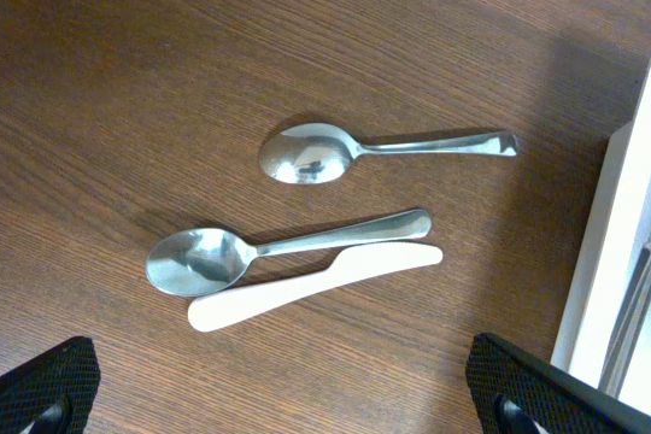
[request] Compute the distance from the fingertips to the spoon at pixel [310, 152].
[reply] 0.19 metres
